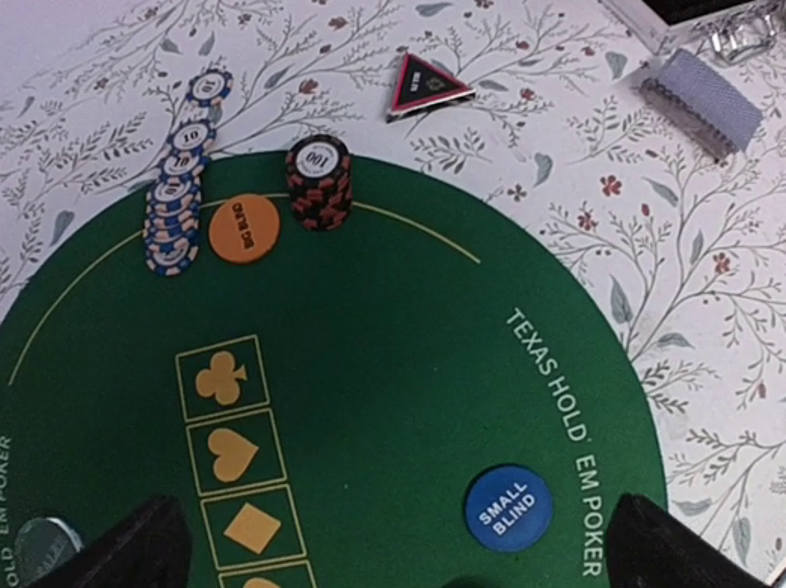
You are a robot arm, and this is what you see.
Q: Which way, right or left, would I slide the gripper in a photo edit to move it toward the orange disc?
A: left
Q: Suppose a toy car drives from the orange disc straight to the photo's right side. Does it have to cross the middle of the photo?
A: yes
